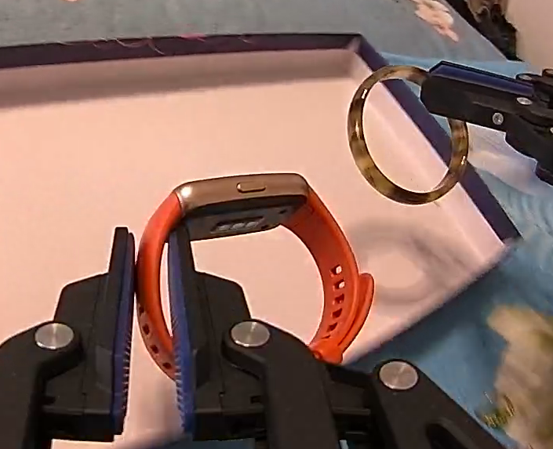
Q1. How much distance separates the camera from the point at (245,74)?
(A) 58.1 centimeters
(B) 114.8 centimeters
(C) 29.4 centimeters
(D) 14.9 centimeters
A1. (C)

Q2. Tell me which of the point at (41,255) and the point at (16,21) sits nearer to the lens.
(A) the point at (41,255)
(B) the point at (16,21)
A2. (A)

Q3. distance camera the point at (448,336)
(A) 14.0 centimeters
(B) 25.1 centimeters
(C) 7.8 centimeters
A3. (B)

